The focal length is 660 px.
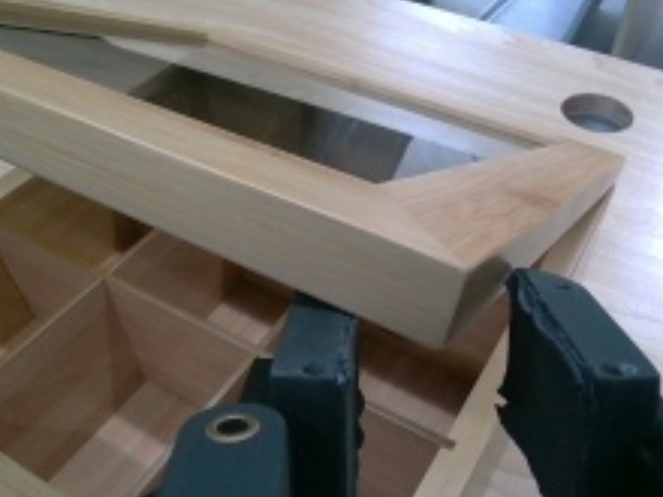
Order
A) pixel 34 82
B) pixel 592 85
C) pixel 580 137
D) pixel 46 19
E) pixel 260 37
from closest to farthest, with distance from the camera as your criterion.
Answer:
pixel 34 82, pixel 46 19, pixel 580 137, pixel 592 85, pixel 260 37

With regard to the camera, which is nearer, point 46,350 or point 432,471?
point 432,471

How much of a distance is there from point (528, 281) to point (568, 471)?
2.9cm

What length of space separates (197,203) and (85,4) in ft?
1.822

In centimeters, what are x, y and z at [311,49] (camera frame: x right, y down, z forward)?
(-1.4, -15.3, 51.8)

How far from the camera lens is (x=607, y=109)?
450mm

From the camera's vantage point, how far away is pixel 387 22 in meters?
0.549

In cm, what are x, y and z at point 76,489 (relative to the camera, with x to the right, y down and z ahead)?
(-9.8, 9.4, 25.7)

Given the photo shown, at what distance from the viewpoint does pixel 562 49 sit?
512 millimetres

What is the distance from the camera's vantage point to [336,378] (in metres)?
0.072

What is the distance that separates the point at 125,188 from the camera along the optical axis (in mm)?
106

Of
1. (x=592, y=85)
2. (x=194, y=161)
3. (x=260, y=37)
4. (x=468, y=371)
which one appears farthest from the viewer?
(x=260, y=37)

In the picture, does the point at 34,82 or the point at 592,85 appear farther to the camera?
the point at 592,85

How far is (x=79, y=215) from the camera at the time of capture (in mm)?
320

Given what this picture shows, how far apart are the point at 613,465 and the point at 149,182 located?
7.5 centimetres

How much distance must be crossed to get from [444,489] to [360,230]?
118 millimetres

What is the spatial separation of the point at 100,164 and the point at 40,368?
15.4cm

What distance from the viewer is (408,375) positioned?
0.293m

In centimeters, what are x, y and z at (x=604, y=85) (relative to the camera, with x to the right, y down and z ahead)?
(20.1, -12.0, 47.4)

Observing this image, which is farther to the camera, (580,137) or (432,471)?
(580,137)

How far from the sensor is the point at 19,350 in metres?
0.223

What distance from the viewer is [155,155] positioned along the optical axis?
0.324 ft

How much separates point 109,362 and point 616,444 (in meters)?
0.229
